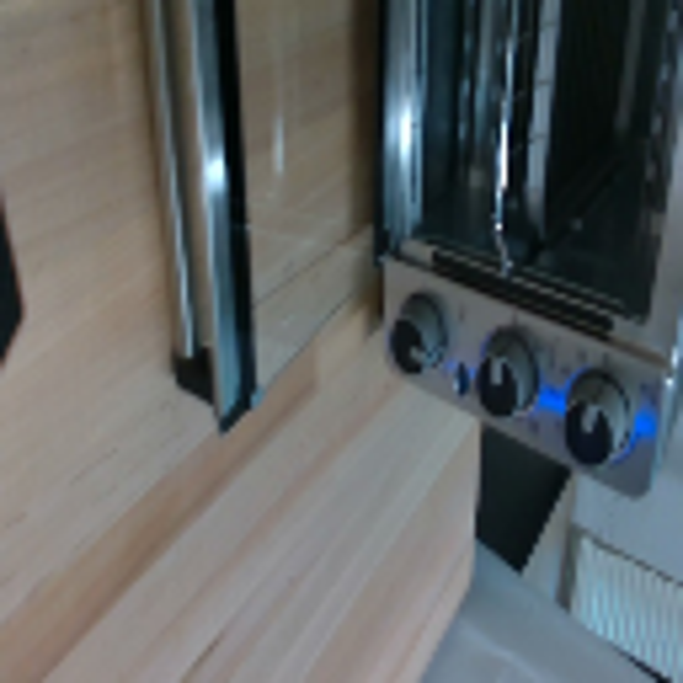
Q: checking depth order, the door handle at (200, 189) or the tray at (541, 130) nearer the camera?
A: the door handle
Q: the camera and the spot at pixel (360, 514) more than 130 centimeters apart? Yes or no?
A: no
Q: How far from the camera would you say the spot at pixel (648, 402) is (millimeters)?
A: 388 millimeters
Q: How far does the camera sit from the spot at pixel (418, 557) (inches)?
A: 26.0 inches
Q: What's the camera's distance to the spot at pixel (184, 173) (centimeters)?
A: 30.8 centimeters
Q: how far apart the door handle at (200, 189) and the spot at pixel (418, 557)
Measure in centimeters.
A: 43.8 centimeters
